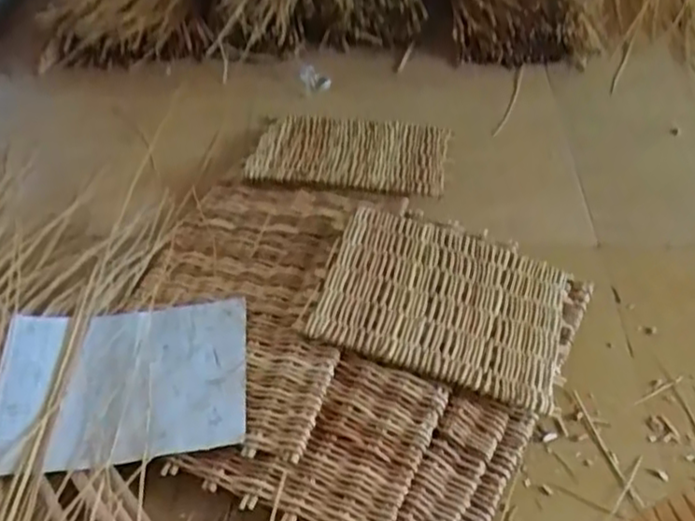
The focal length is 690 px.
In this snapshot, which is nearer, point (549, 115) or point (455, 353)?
point (455, 353)

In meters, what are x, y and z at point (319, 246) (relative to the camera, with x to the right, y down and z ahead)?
(-0.042, -0.021, 1.011)

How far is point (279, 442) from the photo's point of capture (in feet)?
2.640

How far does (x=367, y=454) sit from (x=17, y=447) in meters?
0.411

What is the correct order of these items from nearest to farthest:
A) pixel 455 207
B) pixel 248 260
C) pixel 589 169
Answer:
pixel 248 260 < pixel 455 207 < pixel 589 169

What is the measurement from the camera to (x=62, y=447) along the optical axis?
80.5cm

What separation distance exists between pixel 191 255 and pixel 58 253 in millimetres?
254

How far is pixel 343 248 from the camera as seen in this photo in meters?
0.967

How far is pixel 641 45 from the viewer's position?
1.436 metres

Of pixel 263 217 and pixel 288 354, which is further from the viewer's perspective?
pixel 263 217

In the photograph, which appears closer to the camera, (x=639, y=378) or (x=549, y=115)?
(x=639, y=378)

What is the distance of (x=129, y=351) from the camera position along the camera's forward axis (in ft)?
2.948

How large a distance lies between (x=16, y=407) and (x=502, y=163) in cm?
85.6

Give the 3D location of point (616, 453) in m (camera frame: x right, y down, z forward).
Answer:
(0.334, 0.240, 0.862)

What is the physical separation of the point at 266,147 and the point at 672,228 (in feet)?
2.309

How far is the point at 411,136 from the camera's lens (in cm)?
122.3

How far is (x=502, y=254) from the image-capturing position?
99.0cm

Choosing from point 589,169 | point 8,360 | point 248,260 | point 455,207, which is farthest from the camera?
point 589,169

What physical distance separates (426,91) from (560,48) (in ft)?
0.957

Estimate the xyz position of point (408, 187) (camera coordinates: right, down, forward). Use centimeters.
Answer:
(9.6, -11.5, 108.7)

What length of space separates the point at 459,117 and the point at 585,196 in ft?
0.912

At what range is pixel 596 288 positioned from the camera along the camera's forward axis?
3.343 feet

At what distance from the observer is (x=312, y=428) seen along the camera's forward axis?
0.808 meters
